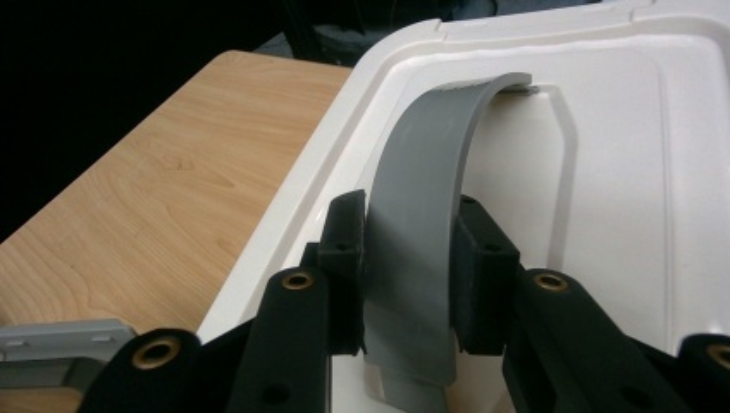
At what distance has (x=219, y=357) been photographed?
63mm

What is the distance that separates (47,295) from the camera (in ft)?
1.165

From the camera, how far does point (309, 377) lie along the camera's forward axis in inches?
1.97

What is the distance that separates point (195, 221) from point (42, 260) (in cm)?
18.1

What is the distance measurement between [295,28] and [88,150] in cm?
81.5

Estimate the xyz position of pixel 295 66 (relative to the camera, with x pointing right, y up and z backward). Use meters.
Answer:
(-0.088, 0.179, -0.478)

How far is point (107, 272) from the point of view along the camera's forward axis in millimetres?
350

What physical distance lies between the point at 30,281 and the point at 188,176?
184 mm

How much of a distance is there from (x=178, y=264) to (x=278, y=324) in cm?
31.3

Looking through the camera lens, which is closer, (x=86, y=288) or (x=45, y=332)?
(x=45, y=332)

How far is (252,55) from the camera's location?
527 mm

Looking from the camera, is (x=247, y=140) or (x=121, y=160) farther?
(x=121, y=160)

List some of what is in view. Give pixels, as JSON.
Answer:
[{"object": "white lid", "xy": [620, 172]}, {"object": "grey arched handle", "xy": [422, 198]}]

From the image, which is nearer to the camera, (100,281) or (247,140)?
(100,281)

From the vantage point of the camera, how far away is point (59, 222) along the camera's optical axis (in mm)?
419

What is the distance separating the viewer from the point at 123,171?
0.444 metres

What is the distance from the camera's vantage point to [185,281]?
318 millimetres

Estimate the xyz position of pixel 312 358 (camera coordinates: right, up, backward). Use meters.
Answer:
(-0.007, -0.022, -0.053)
